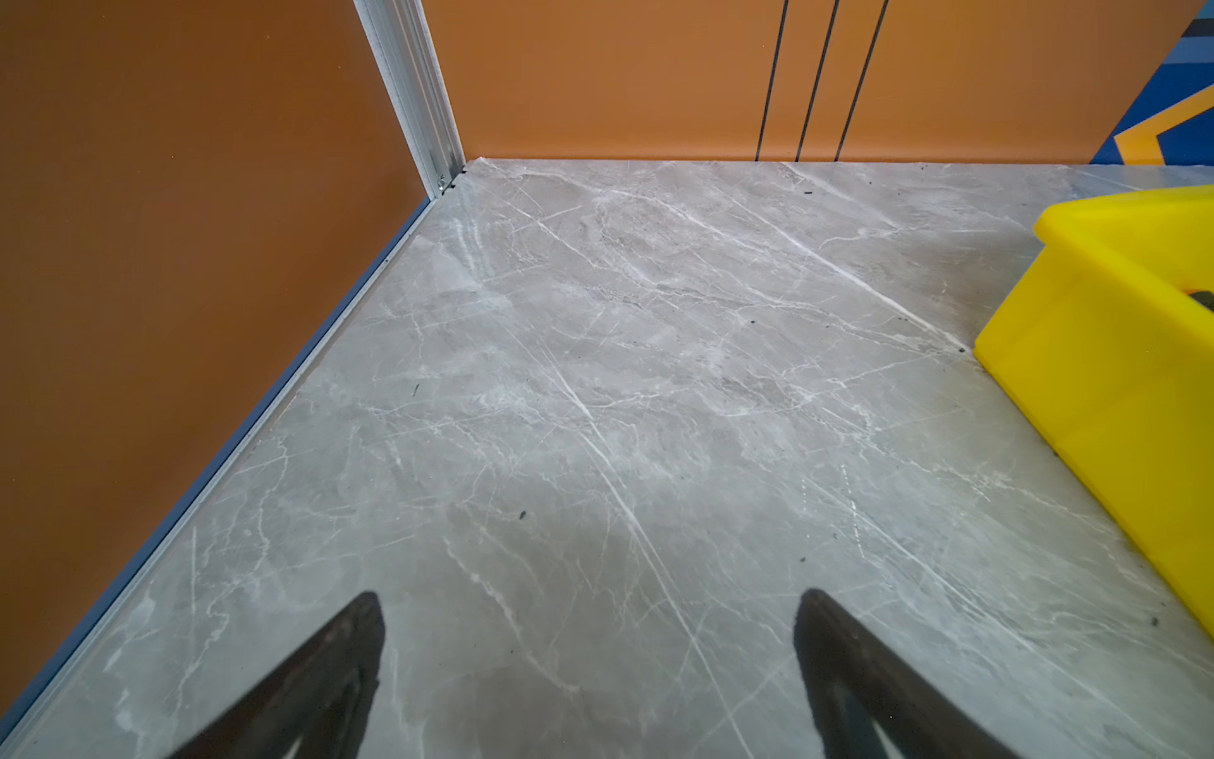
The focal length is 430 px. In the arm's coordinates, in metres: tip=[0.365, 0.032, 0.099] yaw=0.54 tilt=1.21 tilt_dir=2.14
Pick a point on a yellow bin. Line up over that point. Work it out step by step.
Yellow bin: pixel (1094, 346)
Going straight down, the gripper lands at: (610, 689)
Gap right in the image ≈ 0.203 m
Gap up in the image ≈ 0.096 m
Image right, in the arm's axes = (cos(yaw), sin(yaw)) = (cos(0.54), sin(0.54)) = (0.858, 0.514)
Image up, in the arm's axes = (-sin(yaw), cos(yaw)) = (-0.514, 0.858)
Move = gap right * image right + gap up * image up = 0.203 * (0.858, 0.514) + 0.096 * (-0.514, 0.858) = (0.125, 0.187) m
Goal = tip + move = (0.365, 0.032) + (0.125, 0.187) = (0.490, 0.219) m
Length of the move = sqrt(0.125^2 + 0.187^2) = 0.225 m
Lined up already (within 0.02 m)? 0.225 >= 0.02, so no
